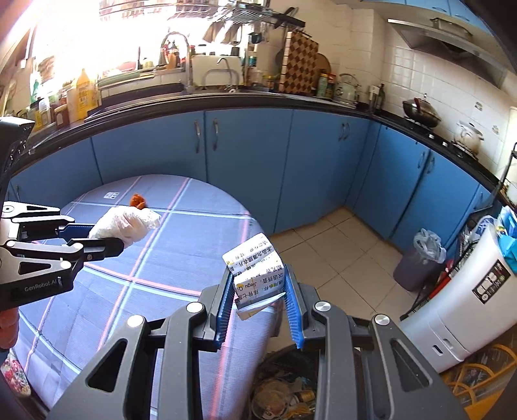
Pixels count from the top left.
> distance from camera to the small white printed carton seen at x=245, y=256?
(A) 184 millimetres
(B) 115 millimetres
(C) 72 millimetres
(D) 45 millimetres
(B) 115 millimetres
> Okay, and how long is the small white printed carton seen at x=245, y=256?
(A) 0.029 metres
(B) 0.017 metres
(A) 0.029 metres
